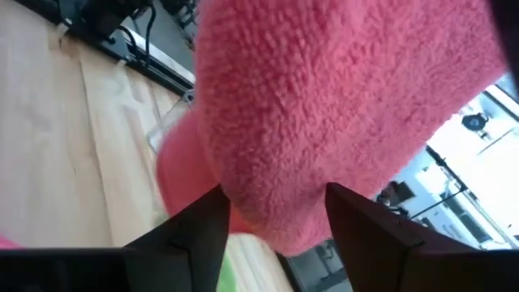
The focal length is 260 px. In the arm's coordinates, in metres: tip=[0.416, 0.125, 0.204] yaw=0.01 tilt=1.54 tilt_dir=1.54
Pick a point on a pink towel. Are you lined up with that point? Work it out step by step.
Pink towel: at (336, 77)
Going straight down, the gripper lands at: (282, 192)
Offset right in the image: about -0.026 m (measured in the arm's xy plane; from this camera angle, the point appears right of the landing spot)
Offset up in the image: about -0.006 m (measured in the arm's xy plane; from this camera angle, the point appears above the landing spot)
Image right, in the arm's axes = (cos(yaw), sin(yaw)) = (cos(0.01), sin(0.01)) = (1.000, 0.010)
Image up, in the arm's axes = (-sin(yaw), cos(yaw)) = (-0.010, 1.000)
Move = offset right * image right + offset up * image up = -0.026 * (1.000, 0.010) + (-0.006) * (-0.010, 1.000) = (-0.026, -0.006) m
Goal = tip + move = (0.416, 0.125) + (-0.026, -0.006) = (0.390, 0.119) m
Length of the move = sqrt((-0.026)^2 + (-0.006)^2) = 0.027 m
Lined up (within 0.02 m)? 0.027 >= 0.02, so no
